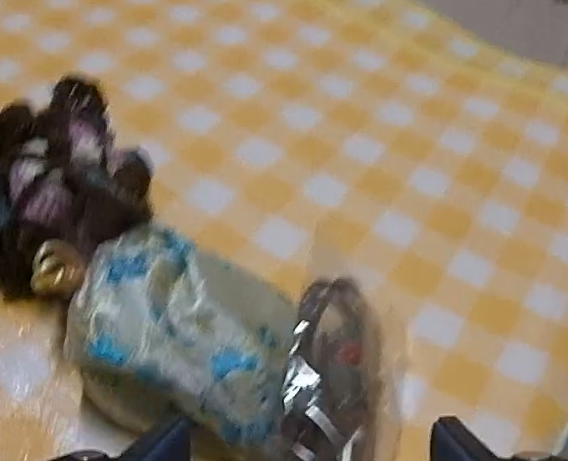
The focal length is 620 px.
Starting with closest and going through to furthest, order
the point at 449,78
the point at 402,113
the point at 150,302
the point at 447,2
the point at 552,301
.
the point at 150,302 < the point at 552,301 < the point at 402,113 < the point at 449,78 < the point at 447,2

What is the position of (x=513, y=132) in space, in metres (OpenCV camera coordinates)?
(0.131, -0.058, 0.339)

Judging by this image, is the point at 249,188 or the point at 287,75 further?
the point at 287,75

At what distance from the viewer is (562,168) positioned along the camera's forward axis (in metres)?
0.32

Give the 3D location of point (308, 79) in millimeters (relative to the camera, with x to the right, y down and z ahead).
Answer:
(14, -88, 356)

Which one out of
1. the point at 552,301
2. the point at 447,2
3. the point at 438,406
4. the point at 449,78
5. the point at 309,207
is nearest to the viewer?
the point at 438,406

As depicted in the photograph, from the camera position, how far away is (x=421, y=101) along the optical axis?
0.35m

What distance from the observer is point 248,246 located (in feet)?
0.88

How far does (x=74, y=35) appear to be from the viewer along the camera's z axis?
14.02 inches

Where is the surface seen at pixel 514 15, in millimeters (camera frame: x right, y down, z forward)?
(185, -178, 463)

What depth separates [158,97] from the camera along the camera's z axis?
1.071 feet

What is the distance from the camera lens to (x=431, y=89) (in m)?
0.36

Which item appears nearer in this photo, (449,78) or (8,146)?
(8,146)

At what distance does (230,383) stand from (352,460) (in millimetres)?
44

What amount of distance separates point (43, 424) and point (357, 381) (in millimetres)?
109

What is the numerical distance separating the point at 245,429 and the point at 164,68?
0.23 metres

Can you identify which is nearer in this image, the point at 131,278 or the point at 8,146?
the point at 131,278

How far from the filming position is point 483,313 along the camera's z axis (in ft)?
0.83

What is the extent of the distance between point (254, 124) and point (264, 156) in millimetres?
25

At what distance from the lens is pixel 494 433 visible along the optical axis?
0.21 metres

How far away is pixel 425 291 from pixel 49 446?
163 mm

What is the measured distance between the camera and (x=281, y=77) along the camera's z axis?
1.160 feet

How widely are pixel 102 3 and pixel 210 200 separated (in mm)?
191
